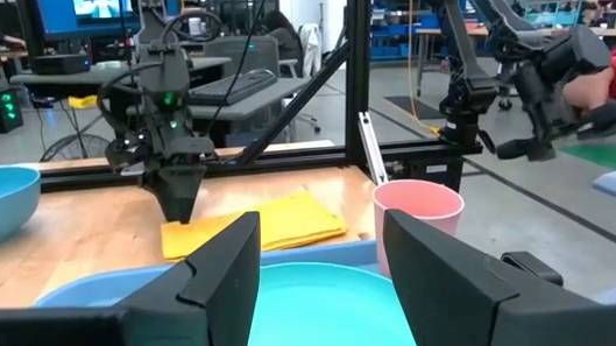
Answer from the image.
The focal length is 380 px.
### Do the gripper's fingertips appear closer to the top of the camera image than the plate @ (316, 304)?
yes

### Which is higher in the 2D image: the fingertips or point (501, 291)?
the fingertips

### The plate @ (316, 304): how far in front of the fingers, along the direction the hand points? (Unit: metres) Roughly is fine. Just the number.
0.20

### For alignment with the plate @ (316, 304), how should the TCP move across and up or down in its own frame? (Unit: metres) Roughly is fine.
right by 0.02 and down by 0.20

